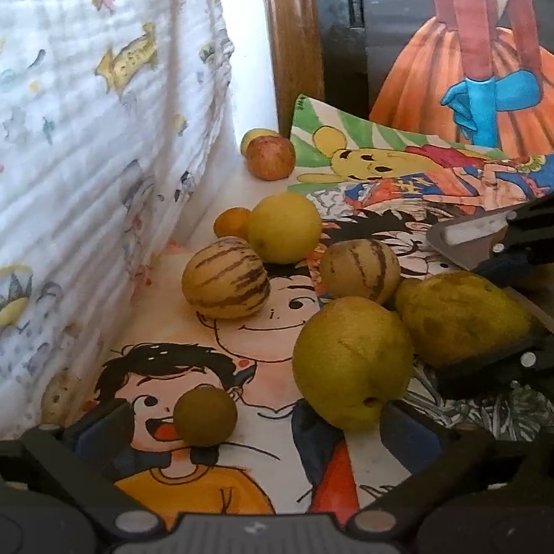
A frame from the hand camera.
If we want the small brown fruit at (203, 417) and the leaning painting less likely to touch, which way should the small brown fruit at (203, 417) be nudged sideways in the picture, left or right? Answer: Left
Suppose a tracker confused the two and placed the lemon at the leaning painting's location. In the image, is its error toward the right or left? Answer: Right
In a depth image where larger numbers mean farther from the camera, which would have the smaller value, the small brown fruit at (203, 417) or the lemon? Answer: The small brown fruit
After a quarter turn clockwise of the image, which of the small brown fruit at (203, 417) or the reddish apple lies closer to the right edge? Answer: The reddish apple
A list sorted from nearest to farthest from the camera puts the leaning painting before the small brown fruit at (203, 417). Is that order correct or wrong? Answer: Wrong
When painting this scene from back to front, would the lemon be painted before the leaning painting? Answer: No
